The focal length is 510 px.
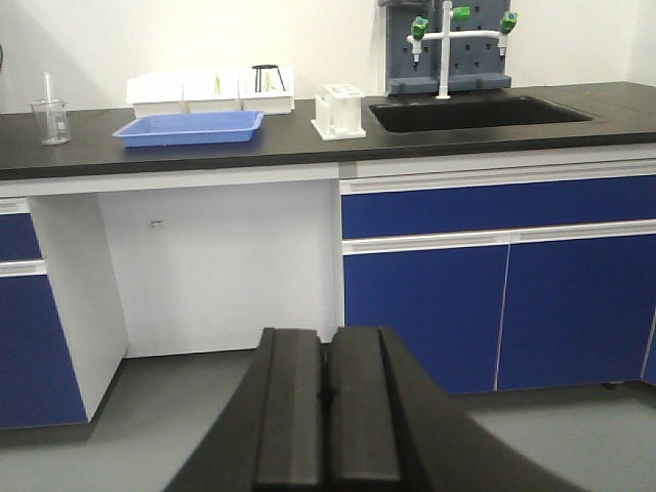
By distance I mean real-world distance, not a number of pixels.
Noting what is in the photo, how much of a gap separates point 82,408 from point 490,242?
109.4 cm

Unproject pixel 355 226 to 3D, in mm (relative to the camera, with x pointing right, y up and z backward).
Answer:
(54, 13, -1149)

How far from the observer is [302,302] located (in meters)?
1.621

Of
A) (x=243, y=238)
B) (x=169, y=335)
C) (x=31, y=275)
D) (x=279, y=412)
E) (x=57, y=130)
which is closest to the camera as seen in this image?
(x=279, y=412)

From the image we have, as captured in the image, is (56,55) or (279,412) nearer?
(279,412)

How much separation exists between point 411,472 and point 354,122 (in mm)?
1141

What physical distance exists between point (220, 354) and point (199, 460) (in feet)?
5.525

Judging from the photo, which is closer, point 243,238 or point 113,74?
point 243,238

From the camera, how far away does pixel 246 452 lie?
0.246 ft

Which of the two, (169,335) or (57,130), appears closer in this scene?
(57,130)

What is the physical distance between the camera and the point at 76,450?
132.7cm

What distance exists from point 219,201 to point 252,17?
0.626 metres

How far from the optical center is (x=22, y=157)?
44.15 inches

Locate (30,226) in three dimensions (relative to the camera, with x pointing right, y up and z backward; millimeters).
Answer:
(-650, 13, -1105)

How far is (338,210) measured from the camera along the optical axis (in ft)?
3.800

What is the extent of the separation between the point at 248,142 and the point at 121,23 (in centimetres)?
81.8

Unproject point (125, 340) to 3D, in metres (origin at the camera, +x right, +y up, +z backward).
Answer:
(-0.649, -0.344, -1.614)

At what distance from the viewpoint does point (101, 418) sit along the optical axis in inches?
56.25

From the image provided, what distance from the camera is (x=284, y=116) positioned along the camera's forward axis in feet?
4.776

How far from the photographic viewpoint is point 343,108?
115.7cm

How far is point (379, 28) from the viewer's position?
1.674 m

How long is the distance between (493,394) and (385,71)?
106.5 cm

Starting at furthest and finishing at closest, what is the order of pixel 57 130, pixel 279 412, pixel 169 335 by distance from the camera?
pixel 169 335 → pixel 57 130 → pixel 279 412
